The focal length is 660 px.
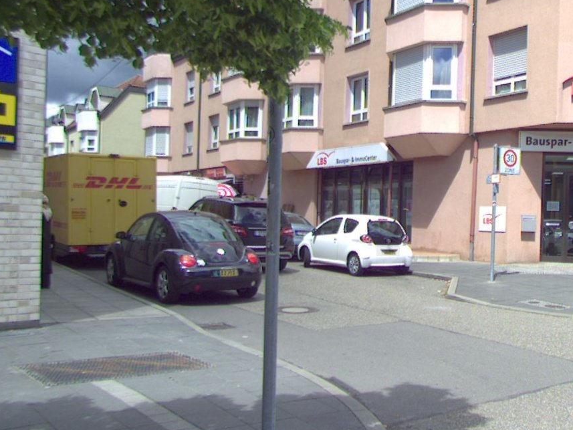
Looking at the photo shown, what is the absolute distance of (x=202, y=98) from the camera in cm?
3611

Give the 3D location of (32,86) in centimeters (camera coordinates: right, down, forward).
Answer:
(-293, -145, 836)

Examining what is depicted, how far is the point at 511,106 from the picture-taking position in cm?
1717

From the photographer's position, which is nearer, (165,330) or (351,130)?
(165,330)

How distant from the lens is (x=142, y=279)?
12.3 meters

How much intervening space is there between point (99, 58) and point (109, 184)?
14.4 meters

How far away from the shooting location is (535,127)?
678 inches

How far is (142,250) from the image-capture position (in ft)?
40.7

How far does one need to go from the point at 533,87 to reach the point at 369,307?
8.85 meters

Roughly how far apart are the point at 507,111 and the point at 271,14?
1632cm

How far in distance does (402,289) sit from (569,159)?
961 cm

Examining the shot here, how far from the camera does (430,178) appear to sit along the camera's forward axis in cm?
2031

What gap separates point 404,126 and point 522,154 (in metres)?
3.79

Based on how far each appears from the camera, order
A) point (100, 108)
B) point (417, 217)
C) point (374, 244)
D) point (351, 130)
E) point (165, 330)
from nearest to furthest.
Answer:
1. point (165, 330)
2. point (374, 244)
3. point (417, 217)
4. point (351, 130)
5. point (100, 108)

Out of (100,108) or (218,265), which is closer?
(218,265)

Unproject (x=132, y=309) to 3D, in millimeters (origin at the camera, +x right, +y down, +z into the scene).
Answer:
(-2178, 1312, 9984)

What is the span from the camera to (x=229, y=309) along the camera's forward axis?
10741 mm

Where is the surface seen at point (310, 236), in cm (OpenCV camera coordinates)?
(68, 56, 1790)

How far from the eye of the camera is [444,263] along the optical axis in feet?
57.9

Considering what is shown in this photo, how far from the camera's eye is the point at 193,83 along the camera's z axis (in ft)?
124

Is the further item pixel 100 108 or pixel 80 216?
pixel 100 108

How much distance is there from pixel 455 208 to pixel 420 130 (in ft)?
8.15

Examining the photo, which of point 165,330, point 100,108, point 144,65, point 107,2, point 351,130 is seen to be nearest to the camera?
point 107,2
